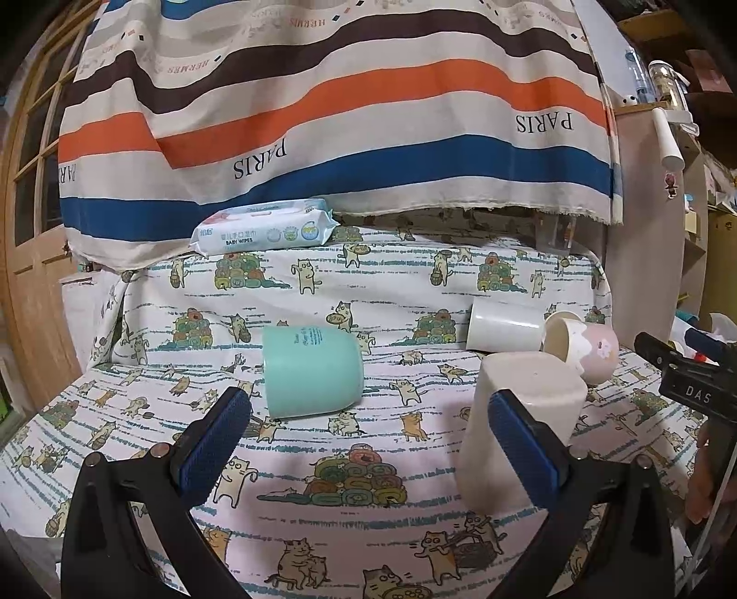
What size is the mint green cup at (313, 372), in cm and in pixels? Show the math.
Real size ≈ 8.3 cm
Edge pixels: (311, 326), (315, 414)
Size in pixels = √((315 - 311)² + (414 - 326)²) = 88 px
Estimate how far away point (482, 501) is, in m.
0.15
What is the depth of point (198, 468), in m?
0.06
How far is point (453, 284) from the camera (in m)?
0.42
